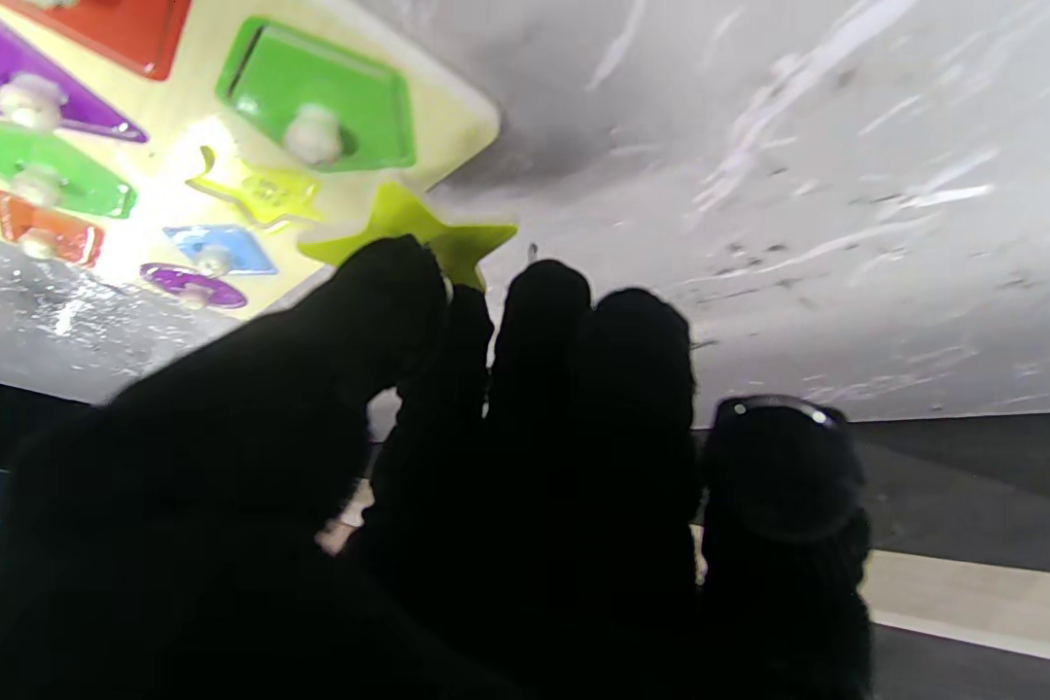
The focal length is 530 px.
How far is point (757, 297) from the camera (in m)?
0.198
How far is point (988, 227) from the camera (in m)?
0.142
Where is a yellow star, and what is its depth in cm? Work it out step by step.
Position in the image: (274, 195)
Endpoints: (193, 177), (316, 211)
Size in the image = √((316 - 193)² + (211 - 177)²) = 128 px
True size ≈ 3.9 cm
Depth = focal length × true size / size in the image = 530 × 3.9 / 128 = 16.1 cm
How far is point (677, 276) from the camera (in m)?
0.191
